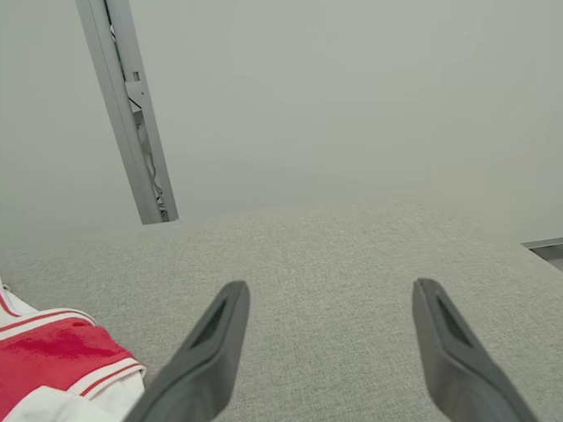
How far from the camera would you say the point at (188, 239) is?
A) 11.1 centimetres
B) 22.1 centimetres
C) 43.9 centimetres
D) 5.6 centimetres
C
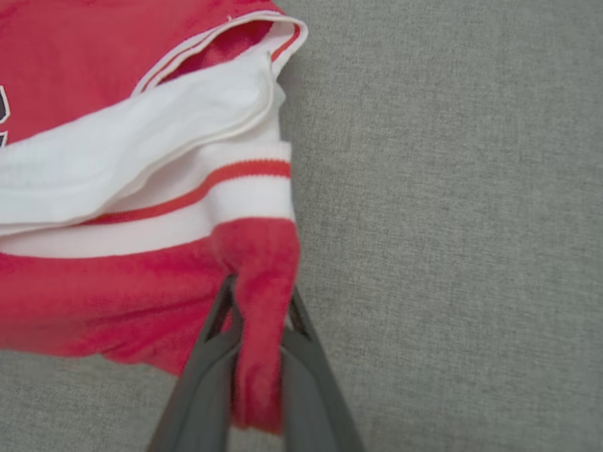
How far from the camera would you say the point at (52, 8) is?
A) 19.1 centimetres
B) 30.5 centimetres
A
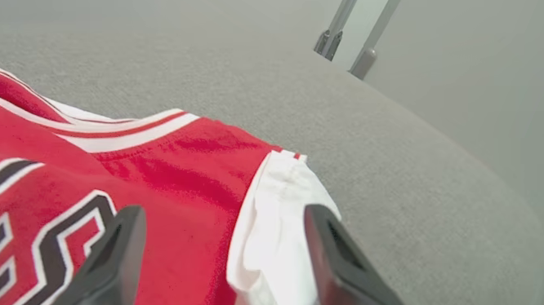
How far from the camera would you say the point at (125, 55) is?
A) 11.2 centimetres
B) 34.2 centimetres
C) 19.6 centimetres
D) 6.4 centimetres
B
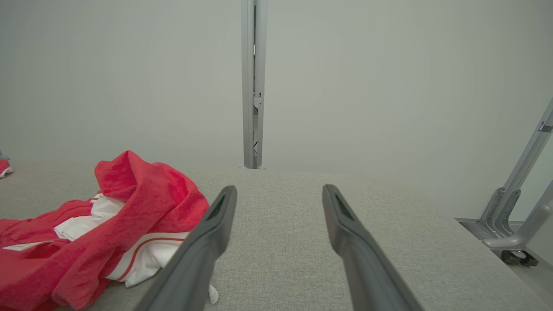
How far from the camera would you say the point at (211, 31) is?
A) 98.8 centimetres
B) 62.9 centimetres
B
